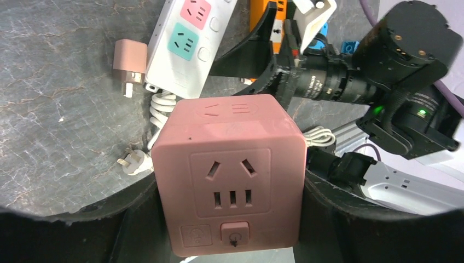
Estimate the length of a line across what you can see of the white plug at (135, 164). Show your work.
Real size ~ 3.3 cm
Opposite edges: (135, 150), (135, 175)
Apparent size = 175 - 150 = 25 px
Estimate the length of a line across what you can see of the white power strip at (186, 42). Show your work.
Real size ~ 8.0 cm
Opposite edges: (154, 30), (215, 54)
Apparent size = sqrt((215 - 154)**2 + (54 - 30)**2) = 66 px
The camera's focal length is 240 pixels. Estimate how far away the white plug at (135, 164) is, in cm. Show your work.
Distance from the camera = focal length * real size / apparent size = 240 * 3.3 / 25 = 31.7 cm
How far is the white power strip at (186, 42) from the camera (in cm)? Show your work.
Distance from the camera = focal length * real size / apparent size = 240 * 8.0 / 66 = 29.1 cm
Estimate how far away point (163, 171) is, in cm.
9.0
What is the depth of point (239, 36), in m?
0.369
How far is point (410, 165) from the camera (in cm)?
68.7
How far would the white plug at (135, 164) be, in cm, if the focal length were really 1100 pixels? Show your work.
Distance from the camera = focal length * real size / apparent size = 1100 * 3.3 / 25 = 145.2 cm
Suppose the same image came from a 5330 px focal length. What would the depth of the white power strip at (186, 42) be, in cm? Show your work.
Distance from the camera = focal length * real size / apparent size = 5330 * 8.0 / 66 = 646.1 cm
